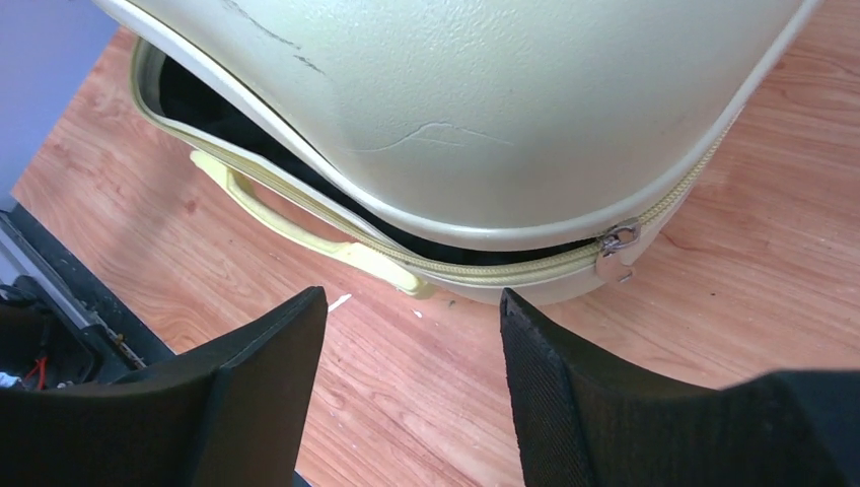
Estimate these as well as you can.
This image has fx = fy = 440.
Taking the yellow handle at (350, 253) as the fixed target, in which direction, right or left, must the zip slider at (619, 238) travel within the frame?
Left.
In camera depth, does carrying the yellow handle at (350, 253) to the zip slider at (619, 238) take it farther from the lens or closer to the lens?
Closer.
